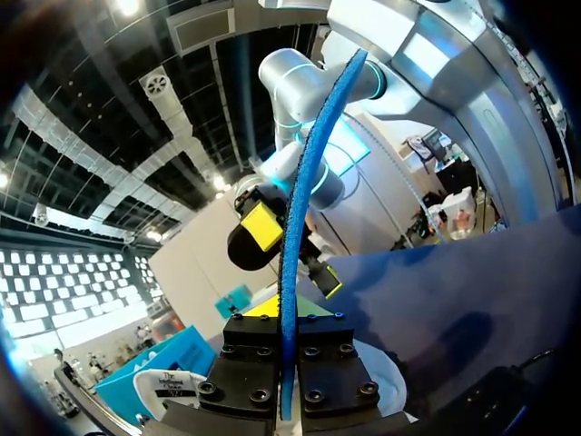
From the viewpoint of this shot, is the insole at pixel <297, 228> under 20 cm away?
yep
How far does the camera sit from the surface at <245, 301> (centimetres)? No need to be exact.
152
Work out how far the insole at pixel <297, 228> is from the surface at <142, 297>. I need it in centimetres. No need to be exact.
712
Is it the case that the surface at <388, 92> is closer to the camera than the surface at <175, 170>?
yep
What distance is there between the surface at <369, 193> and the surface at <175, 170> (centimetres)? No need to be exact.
518
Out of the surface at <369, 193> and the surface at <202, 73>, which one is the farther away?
surface at <202, 73>
